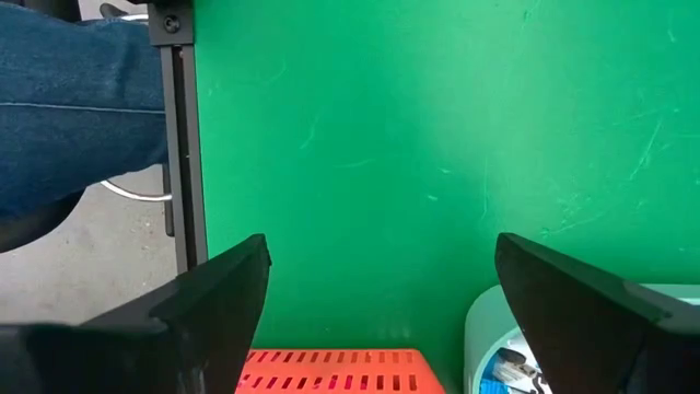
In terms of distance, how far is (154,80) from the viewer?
0.336 m

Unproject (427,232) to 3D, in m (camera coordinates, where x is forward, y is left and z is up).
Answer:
(0.184, -0.040, -0.018)

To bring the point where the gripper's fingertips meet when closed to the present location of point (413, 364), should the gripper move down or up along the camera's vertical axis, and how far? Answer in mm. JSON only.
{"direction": "down", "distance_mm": 62}

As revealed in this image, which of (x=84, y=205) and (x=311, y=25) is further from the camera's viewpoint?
(x=84, y=205)

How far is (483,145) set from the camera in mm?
176

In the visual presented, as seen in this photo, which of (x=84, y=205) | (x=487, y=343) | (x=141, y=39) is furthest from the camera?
(x=84, y=205)

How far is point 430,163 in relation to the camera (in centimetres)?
18.0

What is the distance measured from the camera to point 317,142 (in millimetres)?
185

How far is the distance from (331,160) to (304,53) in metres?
0.056

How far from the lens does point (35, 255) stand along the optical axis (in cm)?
118.9

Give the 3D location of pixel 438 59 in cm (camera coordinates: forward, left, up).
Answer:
(17.4, -4.4, 6.7)

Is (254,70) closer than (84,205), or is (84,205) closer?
(254,70)

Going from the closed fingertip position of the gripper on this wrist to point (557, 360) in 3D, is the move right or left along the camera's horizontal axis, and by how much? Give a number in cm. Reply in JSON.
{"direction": "right", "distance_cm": 3.8}

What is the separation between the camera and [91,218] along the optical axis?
115.5 cm

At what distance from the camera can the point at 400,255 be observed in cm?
18.7

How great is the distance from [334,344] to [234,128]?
12.9 centimetres

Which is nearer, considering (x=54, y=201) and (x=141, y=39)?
(x=141, y=39)

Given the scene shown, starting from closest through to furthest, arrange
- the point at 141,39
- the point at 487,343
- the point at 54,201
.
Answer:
the point at 487,343 → the point at 141,39 → the point at 54,201

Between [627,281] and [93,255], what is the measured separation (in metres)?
1.430

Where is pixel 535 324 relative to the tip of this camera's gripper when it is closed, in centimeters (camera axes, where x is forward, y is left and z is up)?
(-2.0, -3.7, -1.3)

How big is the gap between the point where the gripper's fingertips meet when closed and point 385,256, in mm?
80

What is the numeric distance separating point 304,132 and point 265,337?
0.380 ft

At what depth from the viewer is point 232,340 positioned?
80 millimetres

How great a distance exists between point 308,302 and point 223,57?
13.8 centimetres

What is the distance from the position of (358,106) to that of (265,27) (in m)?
0.063

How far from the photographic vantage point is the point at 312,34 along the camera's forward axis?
0.588 ft

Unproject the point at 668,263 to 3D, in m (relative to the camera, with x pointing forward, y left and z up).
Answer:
(0.172, -0.156, -0.032)
